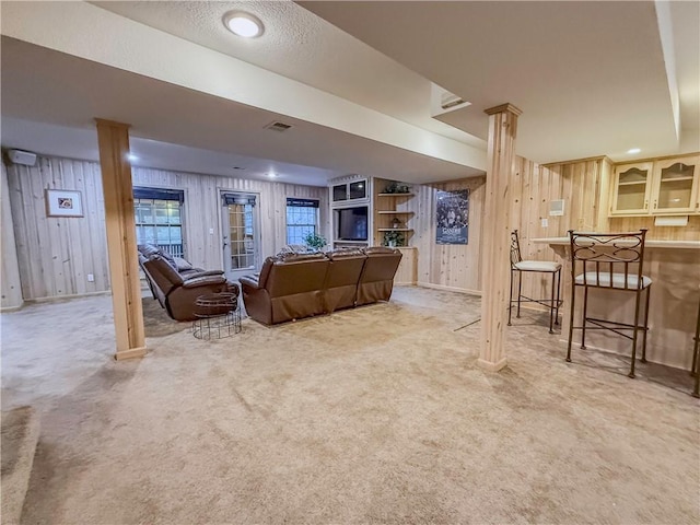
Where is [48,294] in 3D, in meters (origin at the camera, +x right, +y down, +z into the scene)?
(-5.11, 0.55, 5.13)

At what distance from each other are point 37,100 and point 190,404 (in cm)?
253

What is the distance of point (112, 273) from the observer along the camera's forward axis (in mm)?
2684

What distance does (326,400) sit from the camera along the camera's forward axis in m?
2.09

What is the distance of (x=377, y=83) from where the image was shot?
2705 millimetres

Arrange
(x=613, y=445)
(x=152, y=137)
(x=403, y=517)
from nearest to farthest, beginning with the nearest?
(x=403, y=517) → (x=613, y=445) → (x=152, y=137)

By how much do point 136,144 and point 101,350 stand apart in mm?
3024

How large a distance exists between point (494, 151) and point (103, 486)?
10.3ft

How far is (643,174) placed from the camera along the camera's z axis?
423 centimetres

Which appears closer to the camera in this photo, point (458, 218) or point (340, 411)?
point (340, 411)

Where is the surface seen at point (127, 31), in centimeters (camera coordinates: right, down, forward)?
(-139, -145, 189)

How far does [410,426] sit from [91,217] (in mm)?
6503

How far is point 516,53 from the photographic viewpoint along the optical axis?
1.71 metres

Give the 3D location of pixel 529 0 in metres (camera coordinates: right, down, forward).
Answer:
(0.79, -1.15, 1.32)

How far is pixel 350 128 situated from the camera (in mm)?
3102

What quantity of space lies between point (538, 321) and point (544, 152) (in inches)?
84.0

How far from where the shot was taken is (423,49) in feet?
5.58

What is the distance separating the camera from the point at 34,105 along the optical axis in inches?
93.1

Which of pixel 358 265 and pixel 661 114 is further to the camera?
pixel 358 265

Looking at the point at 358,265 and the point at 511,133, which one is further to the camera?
the point at 358,265

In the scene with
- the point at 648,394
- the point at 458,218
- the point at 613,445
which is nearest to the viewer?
the point at 613,445

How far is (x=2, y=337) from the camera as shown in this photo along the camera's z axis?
3361mm

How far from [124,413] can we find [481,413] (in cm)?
229
